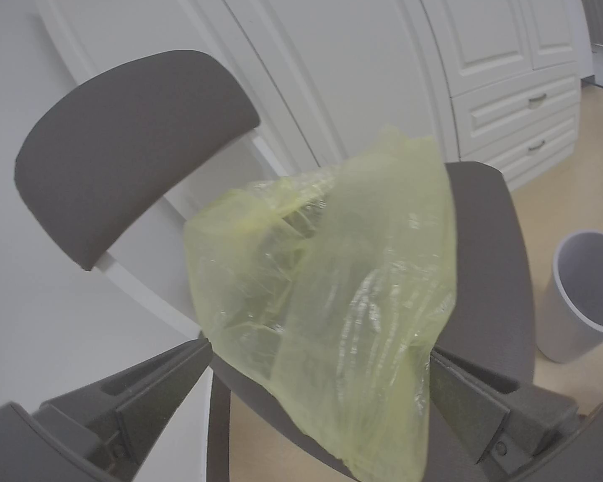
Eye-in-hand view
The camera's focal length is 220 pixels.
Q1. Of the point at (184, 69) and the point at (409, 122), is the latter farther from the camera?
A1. yes

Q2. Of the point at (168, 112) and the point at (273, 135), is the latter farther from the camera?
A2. yes

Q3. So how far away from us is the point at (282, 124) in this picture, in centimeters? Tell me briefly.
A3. Roughly 45.6 cm.

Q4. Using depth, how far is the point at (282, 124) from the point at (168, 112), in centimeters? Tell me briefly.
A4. 26.1 cm or so.

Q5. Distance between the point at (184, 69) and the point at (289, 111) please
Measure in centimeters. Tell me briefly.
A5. I'd say 23.6 cm.

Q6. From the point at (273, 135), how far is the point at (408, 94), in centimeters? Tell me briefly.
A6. I'd say 34.4 cm.

